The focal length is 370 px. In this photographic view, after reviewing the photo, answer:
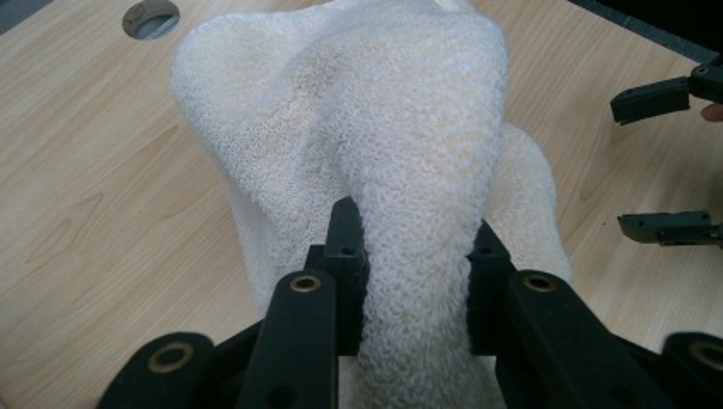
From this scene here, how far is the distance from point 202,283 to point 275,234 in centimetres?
14.2

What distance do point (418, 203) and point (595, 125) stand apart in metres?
0.278

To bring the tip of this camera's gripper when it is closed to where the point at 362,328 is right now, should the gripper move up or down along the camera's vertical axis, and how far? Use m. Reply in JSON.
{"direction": "down", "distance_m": 0.020}

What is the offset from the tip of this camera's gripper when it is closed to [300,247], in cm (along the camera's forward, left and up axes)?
(0.6, 3.0, -0.7)

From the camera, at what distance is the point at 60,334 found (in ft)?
0.738

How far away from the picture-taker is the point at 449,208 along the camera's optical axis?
83 millimetres

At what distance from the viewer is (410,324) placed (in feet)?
0.249

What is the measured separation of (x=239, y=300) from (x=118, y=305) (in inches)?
3.01

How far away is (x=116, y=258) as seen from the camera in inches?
9.58

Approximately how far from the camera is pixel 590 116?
294mm

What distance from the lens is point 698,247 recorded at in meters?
0.252

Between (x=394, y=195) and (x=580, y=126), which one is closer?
(x=394, y=195)

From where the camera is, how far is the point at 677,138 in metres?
0.287

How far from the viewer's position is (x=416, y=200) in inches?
3.32

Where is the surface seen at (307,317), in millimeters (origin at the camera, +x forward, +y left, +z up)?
(63, 9, -19)

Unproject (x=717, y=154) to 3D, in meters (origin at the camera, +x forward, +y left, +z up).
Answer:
(0.281, -0.274, 0.038)

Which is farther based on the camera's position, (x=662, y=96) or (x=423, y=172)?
(x=662, y=96)

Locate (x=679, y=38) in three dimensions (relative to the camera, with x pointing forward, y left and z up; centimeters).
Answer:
(107.9, -94.1, 48.7)

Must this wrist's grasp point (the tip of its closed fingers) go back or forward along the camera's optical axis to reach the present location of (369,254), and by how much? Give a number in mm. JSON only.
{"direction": "back", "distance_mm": 28}

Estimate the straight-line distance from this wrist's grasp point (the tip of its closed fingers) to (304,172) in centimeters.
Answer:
3.4

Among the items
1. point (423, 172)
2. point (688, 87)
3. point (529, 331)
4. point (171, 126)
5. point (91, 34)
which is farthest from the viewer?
point (91, 34)

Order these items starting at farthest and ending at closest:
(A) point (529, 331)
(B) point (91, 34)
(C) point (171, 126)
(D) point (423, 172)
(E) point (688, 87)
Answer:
1. (B) point (91, 34)
2. (C) point (171, 126)
3. (E) point (688, 87)
4. (D) point (423, 172)
5. (A) point (529, 331)

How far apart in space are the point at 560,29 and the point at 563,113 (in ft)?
0.308

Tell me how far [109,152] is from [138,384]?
27.8 cm

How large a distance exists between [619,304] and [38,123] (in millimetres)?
438

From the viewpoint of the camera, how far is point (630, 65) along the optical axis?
316 mm

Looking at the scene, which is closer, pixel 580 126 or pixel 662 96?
pixel 662 96
